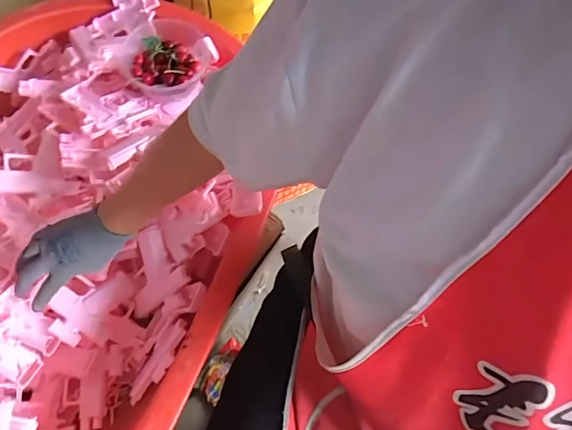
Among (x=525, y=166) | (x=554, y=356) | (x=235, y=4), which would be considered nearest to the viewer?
(x=525, y=166)

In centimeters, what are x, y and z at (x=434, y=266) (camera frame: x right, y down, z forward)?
(7.3, 2.7, 22.2)

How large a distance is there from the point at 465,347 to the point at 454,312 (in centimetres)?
2.2

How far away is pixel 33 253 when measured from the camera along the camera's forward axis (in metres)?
0.482

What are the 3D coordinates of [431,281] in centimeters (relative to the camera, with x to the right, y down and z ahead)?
(7.3, 3.5, 22.5)

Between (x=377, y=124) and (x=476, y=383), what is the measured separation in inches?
5.95

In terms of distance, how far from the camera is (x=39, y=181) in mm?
585

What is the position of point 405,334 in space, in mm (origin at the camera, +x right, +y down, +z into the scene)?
(66, 69, 245)

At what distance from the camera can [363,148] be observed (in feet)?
0.729

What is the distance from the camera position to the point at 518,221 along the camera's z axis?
193 mm

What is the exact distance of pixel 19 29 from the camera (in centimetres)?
66.0

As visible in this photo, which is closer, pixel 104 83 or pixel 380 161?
pixel 380 161

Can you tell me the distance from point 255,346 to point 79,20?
0.636 meters

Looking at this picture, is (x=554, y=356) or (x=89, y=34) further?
(x=89, y=34)

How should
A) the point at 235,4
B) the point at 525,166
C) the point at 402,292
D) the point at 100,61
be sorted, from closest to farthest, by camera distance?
the point at 525,166, the point at 402,292, the point at 100,61, the point at 235,4

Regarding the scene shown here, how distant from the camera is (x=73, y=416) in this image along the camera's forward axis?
540mm

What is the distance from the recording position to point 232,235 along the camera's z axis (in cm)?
60.1

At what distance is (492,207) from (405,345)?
0.096 meters

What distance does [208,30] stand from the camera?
27.37 inches

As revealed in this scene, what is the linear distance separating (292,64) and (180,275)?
401 millimetres

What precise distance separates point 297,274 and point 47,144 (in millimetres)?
441

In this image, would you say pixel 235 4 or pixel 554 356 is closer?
pixel 554 356

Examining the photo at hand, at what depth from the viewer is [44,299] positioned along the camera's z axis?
498 mm
